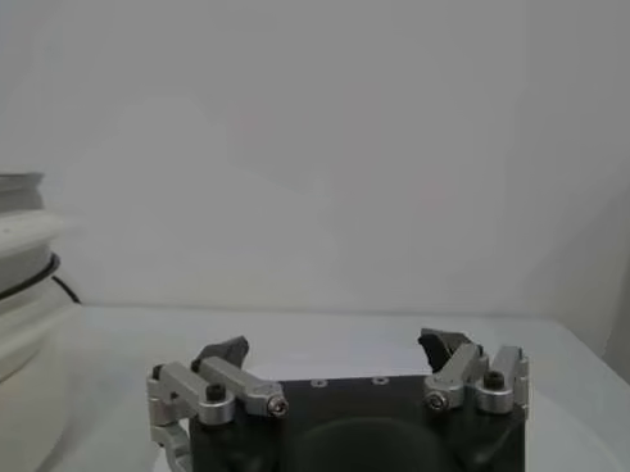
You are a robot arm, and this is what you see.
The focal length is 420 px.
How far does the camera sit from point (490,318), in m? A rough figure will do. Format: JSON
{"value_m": 0.62}
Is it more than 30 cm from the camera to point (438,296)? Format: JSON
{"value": true}
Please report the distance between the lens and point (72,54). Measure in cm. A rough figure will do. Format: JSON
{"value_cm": 59}
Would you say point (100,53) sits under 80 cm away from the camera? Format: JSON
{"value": true}
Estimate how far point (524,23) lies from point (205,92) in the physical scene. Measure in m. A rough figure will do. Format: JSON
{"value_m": 0.43}
